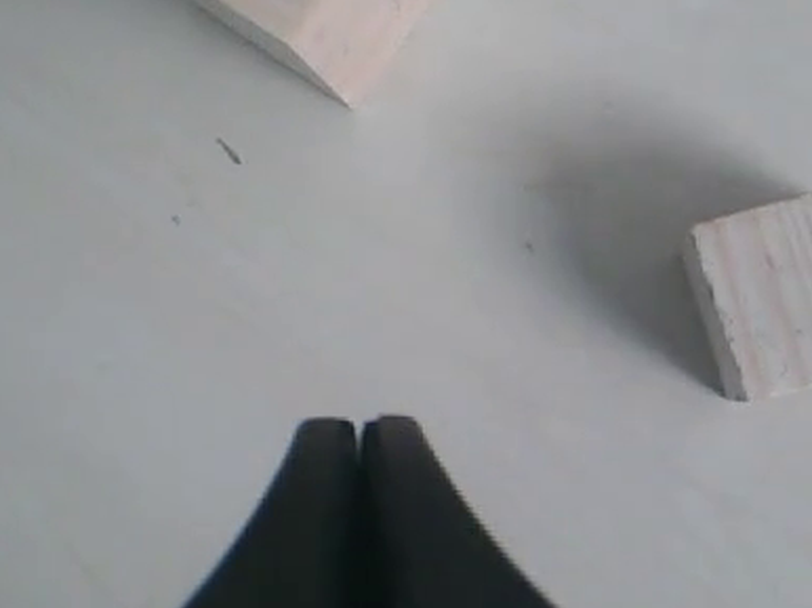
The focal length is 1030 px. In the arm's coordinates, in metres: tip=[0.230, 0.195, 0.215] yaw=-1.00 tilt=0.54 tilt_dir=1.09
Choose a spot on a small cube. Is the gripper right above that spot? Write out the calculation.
Small cube: pixel (800, 280)
Going straight down, the gripper lands at: (534, 382)
Offset right in the image ≈ 0.075 m
Offset up in the image ≈ 0.034 m
Image right, in the arm's axes = (cos(yaw), sin(yaw)) = (cos(-1.00), sin(-1.00)) = (0.540, -0.841)
Image up, in the arm's axes = (-sin(yaw), cos(yaw)) = (0.841, 0.540)
Move = offset right · image right + offset up · image up = 0.075 · (0.540, -0.841) + 0.034 · (0.841, 0.540) = (0.069, -0.045) m
Goal = tip + move = (0.230, 0.195) + (0.069, -0.045) = (0.299, 0.150) m
Distance to move = √(0.069² + (-0.045)²) = 0.082 m
Lined up (within 0.02 m)? 0.082 ≥ 0.02, so no
